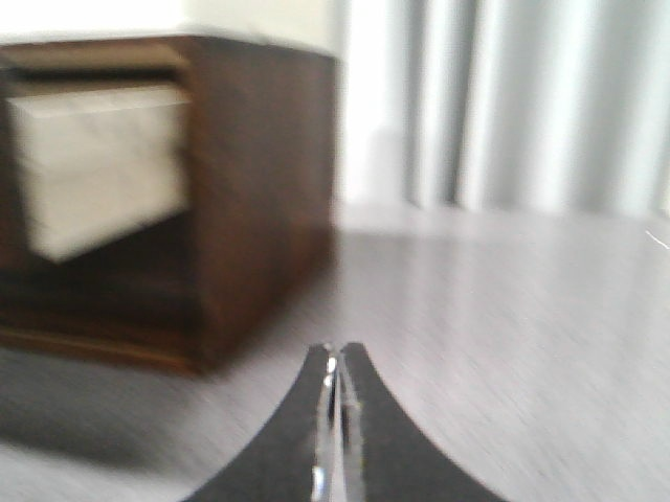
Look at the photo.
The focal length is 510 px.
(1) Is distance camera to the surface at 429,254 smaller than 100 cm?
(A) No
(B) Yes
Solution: B
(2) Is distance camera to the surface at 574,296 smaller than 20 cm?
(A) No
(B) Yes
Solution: A
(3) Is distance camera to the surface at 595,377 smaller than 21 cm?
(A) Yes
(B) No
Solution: B
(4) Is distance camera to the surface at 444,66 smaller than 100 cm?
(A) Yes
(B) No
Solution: A
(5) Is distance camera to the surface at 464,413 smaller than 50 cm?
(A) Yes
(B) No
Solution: A
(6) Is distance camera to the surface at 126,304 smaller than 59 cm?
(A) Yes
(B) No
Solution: A
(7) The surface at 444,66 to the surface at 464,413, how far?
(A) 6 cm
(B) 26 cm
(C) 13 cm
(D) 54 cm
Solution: D
